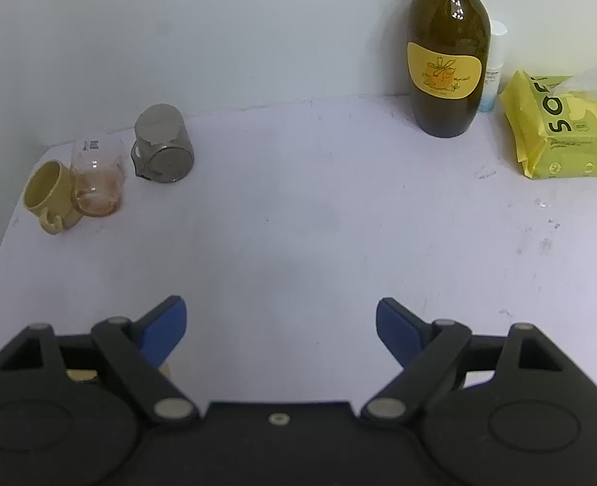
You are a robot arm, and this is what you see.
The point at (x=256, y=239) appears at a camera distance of 0.383 m.
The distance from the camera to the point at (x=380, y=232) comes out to 0.358 m.
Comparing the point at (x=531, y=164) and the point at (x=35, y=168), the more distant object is the point at (x=35, y=168).
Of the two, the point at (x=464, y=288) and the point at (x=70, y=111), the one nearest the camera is the point at (x=464, y=288).
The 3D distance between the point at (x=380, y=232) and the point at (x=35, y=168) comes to 0.641 m.
